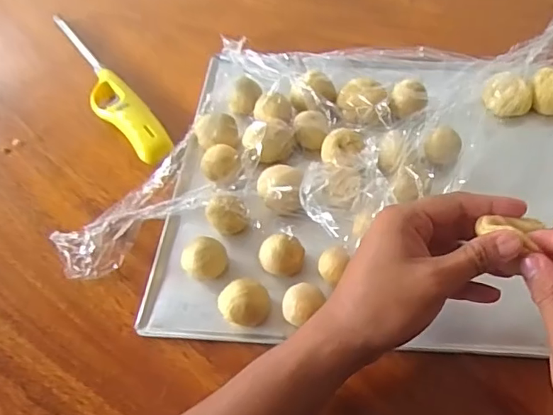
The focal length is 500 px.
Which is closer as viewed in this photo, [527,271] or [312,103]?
[527,271]

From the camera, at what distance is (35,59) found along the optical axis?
636 mm

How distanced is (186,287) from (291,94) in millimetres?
221

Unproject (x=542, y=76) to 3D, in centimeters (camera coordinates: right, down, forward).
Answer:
(27.0, -13.0, 49.4)

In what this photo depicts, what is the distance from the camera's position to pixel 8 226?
0.496m

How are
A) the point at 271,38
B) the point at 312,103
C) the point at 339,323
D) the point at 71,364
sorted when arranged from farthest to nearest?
the point at 271,38 → the point at 312,103 → the point at 71,364 → the point at 339,323

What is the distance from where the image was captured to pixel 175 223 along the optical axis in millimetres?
468

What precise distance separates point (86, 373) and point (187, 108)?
27.7 cm

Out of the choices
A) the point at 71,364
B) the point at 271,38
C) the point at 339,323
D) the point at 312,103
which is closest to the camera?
the point at 339,323

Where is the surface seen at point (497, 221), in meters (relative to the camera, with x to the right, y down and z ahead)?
(0.147, 0.010, 0.314)

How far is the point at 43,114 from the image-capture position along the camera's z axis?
57.8cm

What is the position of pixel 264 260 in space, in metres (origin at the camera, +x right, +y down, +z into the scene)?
(-0.007, 0.046, 0.414)

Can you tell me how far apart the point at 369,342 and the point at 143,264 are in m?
0.238

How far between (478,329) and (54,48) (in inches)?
21.78

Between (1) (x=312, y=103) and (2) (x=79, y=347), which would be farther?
(1) (x=312, y=103)

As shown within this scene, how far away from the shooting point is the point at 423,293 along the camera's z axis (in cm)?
28.2

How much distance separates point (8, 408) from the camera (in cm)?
38.9

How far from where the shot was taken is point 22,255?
47.5cm

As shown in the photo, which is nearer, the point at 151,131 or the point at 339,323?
the point at 339,323

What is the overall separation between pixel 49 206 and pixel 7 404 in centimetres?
18.3

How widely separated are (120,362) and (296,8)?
450mm

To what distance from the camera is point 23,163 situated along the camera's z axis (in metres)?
0.536

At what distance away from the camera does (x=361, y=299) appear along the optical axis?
0.963 feet
